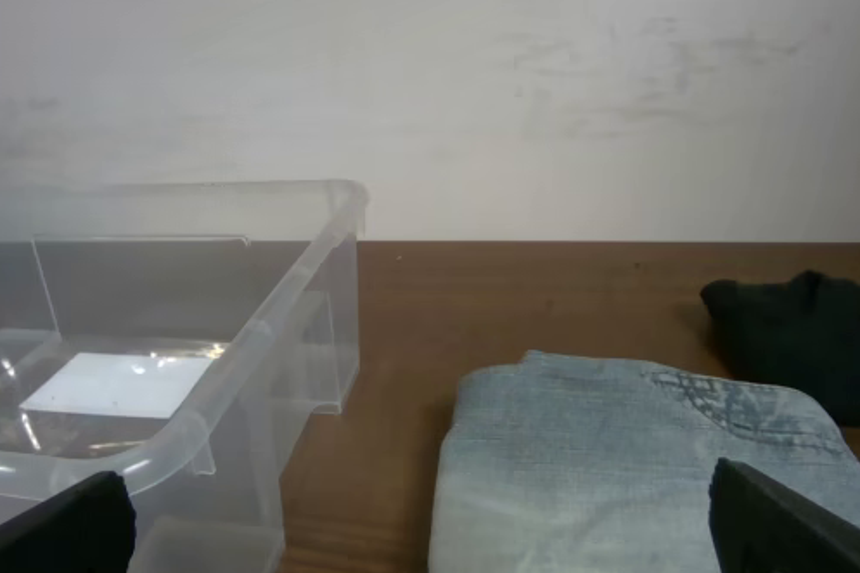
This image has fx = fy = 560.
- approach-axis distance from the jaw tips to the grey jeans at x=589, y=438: 14.9 centimeters.
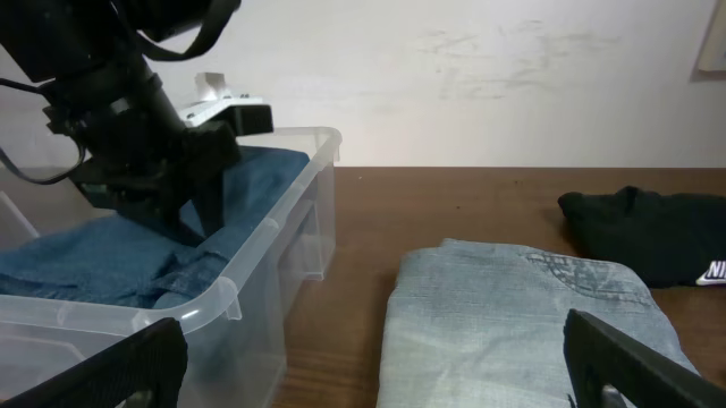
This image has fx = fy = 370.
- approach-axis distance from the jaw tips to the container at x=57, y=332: 7.8 centimeters.
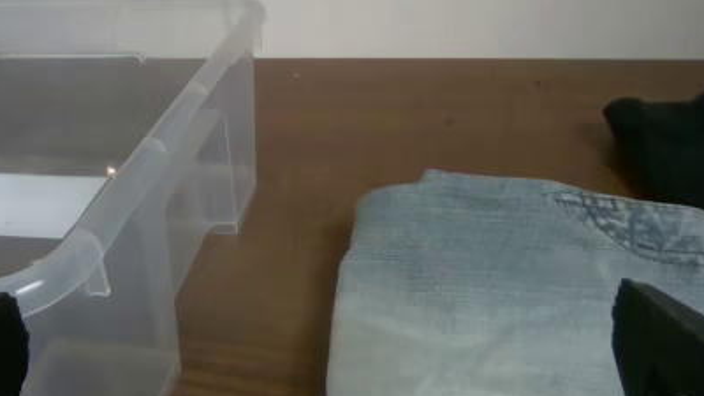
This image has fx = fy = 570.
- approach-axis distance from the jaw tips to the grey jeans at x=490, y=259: 14.9 centimeters.
